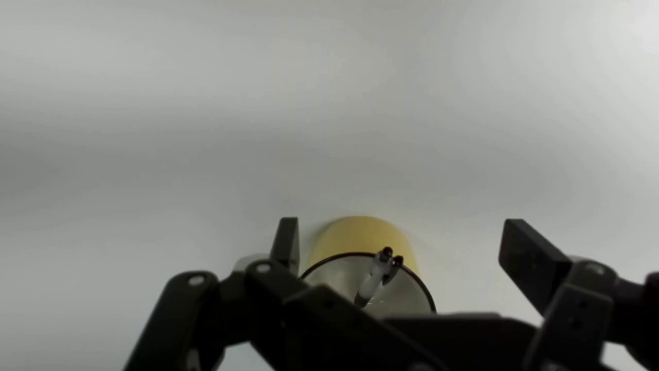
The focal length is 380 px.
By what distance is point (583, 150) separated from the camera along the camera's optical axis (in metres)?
0.267

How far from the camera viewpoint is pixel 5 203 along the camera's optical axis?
325mm

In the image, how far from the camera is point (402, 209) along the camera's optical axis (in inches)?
11.52

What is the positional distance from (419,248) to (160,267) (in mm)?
221

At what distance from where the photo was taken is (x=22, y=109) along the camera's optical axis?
29.9 cm

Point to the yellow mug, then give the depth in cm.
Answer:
[362,235], 25.0 cm

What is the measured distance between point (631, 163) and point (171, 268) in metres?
0.366

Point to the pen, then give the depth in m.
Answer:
[372,278], 0.233 m

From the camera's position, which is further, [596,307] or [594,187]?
[594,187]

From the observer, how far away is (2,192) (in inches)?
12.67

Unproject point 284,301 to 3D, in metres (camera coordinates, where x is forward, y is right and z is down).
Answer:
(0.094, -0.012, 0.028)

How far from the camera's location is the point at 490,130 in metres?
0.269

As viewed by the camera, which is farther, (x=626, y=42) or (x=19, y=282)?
(x=19, y=282)

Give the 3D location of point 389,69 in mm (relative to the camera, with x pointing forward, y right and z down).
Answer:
(264, 40, -82)

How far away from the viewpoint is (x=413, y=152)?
27.9 centimetres

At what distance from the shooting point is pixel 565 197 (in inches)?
10.93

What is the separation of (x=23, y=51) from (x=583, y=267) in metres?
0.375

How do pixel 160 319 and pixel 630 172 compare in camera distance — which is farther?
pixel 630 172

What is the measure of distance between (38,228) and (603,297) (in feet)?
1.308
